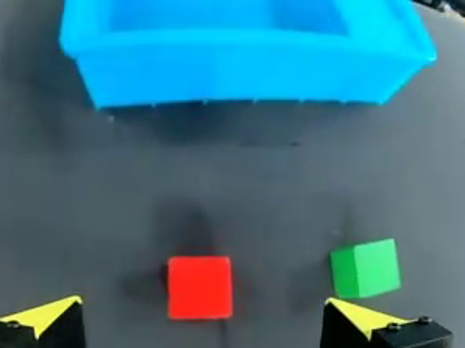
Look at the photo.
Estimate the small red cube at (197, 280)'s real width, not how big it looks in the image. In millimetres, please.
30 mm
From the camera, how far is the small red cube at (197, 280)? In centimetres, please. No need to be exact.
15 cm
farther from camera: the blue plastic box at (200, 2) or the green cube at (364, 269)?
the blue plastic box
